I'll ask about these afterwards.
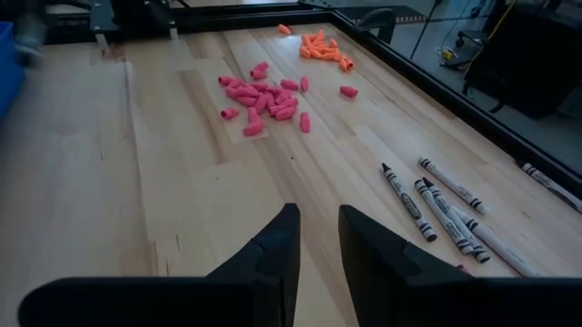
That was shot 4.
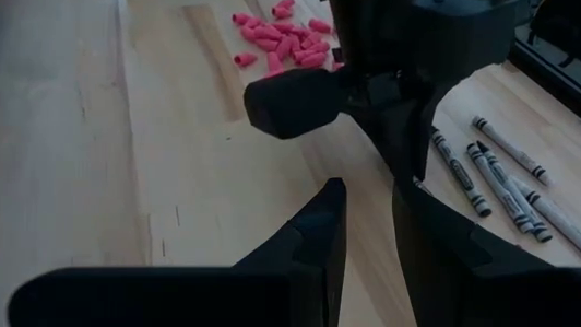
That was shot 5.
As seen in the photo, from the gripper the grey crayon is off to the right.
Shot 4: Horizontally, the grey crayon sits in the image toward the right.
